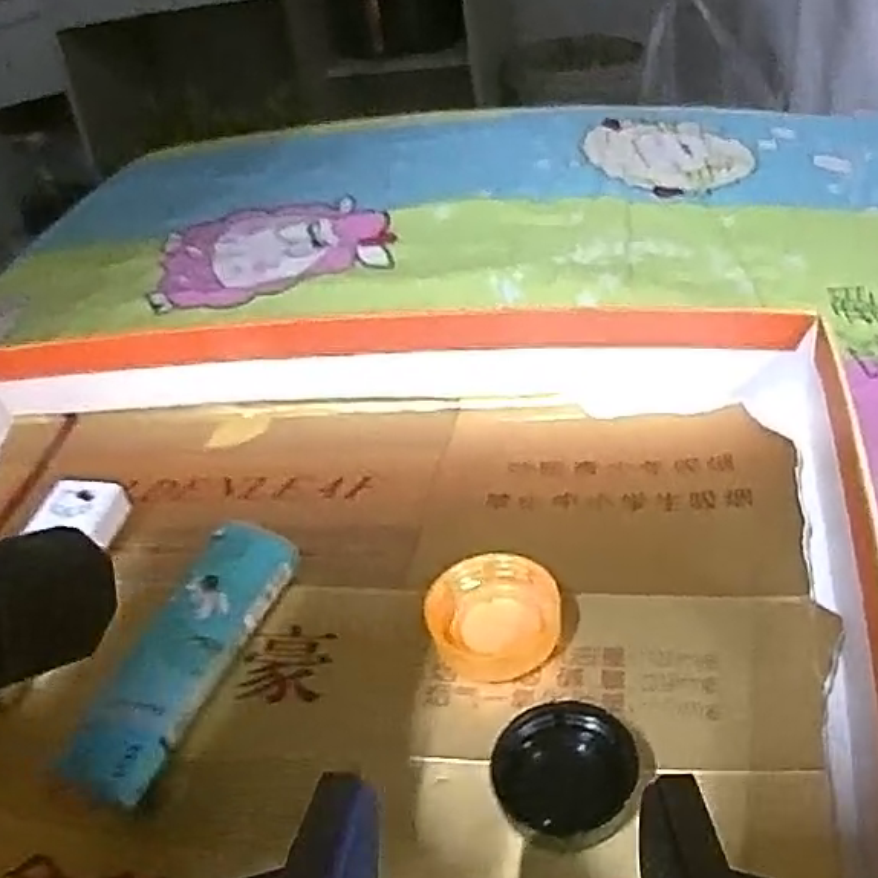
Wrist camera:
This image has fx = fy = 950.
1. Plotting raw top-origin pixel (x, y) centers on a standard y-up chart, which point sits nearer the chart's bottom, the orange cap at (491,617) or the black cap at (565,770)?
the orange cap
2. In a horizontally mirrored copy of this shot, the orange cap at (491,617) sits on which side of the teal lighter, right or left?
left
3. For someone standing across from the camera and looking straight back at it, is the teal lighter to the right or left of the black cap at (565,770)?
right
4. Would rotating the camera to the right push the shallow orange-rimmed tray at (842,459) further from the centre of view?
no
